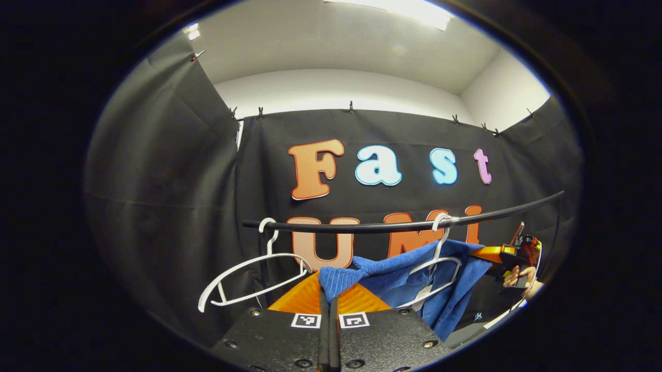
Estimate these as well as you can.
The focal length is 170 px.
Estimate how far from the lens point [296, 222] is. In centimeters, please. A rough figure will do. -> I'd say 67 centimeters.
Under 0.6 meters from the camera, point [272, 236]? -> Yes
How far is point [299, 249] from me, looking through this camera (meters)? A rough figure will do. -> About 0.67 meters.
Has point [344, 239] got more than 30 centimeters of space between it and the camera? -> Yes
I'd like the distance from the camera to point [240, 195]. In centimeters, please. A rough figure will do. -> About 70 centimeters from the camera.
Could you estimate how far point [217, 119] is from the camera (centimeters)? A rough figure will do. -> Roughly 57 centimeters.
